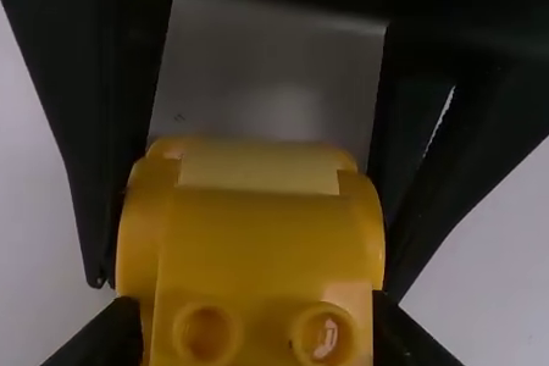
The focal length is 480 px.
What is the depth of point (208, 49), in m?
0.139
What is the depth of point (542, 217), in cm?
13.6
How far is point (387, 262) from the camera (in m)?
0.098
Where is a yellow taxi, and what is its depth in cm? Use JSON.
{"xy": [262, 255], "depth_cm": 7.9}
